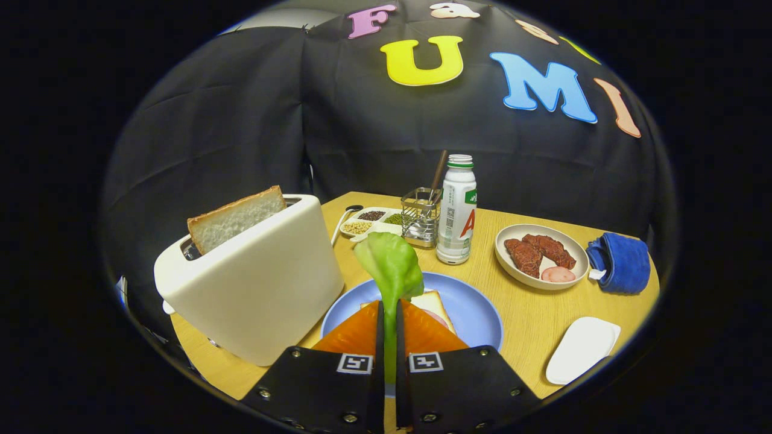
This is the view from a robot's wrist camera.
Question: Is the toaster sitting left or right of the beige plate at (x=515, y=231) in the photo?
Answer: left

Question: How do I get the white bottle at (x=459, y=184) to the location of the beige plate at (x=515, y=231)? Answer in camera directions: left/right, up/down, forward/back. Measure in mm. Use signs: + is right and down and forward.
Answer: 175, 81, 108

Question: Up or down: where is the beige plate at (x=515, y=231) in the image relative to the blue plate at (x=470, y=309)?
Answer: up

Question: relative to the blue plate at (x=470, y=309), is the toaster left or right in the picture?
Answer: left

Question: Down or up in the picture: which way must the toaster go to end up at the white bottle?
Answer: up

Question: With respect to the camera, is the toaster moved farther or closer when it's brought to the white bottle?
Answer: farther

